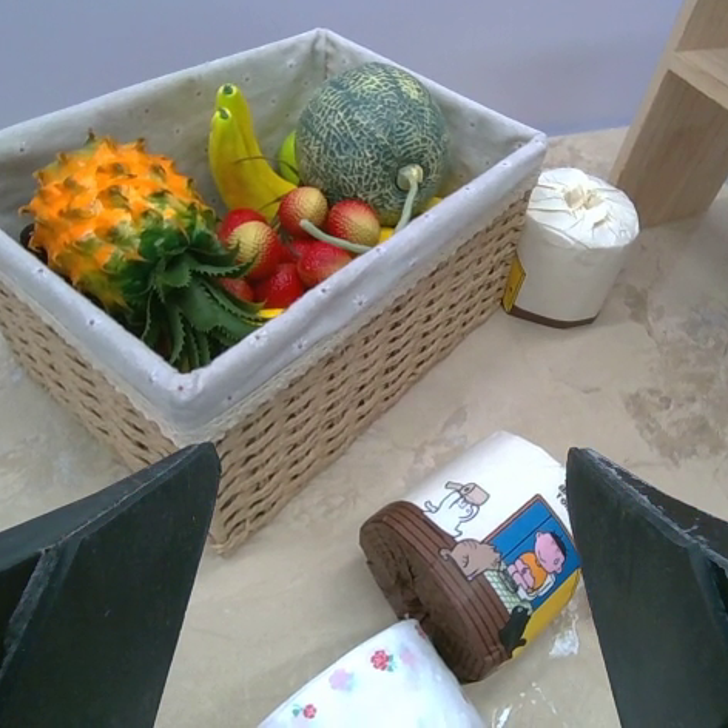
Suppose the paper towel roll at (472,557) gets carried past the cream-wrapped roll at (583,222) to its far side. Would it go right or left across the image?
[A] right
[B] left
A

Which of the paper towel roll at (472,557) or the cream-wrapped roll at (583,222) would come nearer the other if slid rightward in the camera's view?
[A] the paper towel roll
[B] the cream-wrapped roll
A

